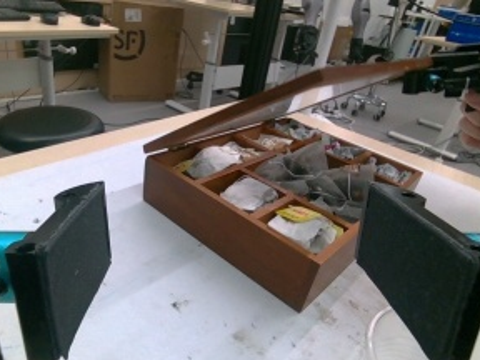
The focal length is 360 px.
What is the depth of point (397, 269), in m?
0.089
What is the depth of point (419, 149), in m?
2.525
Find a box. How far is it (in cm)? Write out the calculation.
Pixel: (139, 54)
Edges: (100, 48), (176, 57)
Span in pixels = sqrt((176 - 100)^2 + (57 - 48)^2) = 77 px
Actual span: about 53.2 cm
Distance from the camera = focal length * actual span / span in pixels = 360 * 53.2 / 77 = 248.7 cm
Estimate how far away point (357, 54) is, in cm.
228.7
